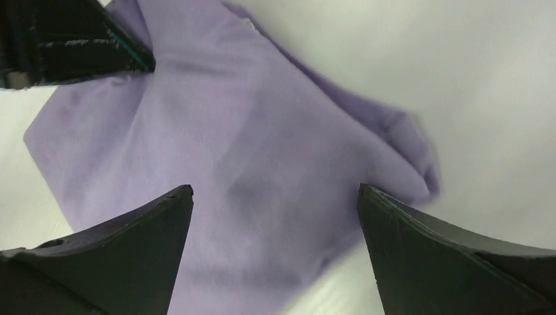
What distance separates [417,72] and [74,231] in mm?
295

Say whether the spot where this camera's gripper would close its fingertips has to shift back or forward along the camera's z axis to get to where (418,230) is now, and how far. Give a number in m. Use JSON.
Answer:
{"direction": "back", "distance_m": 0.064}

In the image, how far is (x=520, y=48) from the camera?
0.138 meters

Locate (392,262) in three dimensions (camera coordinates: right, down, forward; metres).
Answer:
(0.043, 0.039, 0.106)

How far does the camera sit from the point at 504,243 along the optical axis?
2.88 inches

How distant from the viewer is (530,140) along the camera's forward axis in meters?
0.136

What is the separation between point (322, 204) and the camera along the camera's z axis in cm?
16.3

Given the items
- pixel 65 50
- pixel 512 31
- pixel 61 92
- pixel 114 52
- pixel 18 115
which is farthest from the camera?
pixel 18 115

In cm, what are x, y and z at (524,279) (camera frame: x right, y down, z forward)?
(4.4, 2.1, 5.0)

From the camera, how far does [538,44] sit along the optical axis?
13.6 cm

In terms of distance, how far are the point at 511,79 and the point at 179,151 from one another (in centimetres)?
19.7

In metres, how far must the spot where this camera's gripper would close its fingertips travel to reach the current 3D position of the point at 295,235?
0.036

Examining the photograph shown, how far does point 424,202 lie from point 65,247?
0.155 meters

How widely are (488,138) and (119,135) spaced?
0.247 m

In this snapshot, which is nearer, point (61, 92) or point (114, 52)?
point (114, 52)

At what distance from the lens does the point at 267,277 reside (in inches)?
6.79

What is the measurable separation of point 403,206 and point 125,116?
20.9 centimetres

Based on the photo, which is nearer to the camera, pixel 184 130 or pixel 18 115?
pixel 184 130

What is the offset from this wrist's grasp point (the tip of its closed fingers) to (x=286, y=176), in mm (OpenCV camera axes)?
(7, -7, 20)

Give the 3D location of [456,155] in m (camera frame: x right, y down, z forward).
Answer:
(0.095, -0.002, 0.148)

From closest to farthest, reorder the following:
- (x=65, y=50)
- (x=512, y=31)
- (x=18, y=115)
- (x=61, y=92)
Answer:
1. (x=512, y=31)
2. (x=65, y=50)
3. (x=61, y=92)
4. (x=18, y=115)

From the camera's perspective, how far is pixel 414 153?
151mm

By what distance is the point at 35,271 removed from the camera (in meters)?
0.053

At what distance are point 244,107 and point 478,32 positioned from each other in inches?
5.26

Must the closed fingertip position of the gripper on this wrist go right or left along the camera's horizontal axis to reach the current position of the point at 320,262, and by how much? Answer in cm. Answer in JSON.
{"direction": "right", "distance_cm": 2.7}

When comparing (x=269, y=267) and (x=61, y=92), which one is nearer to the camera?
(x=269, y=267)

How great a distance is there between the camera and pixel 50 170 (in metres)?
0.251
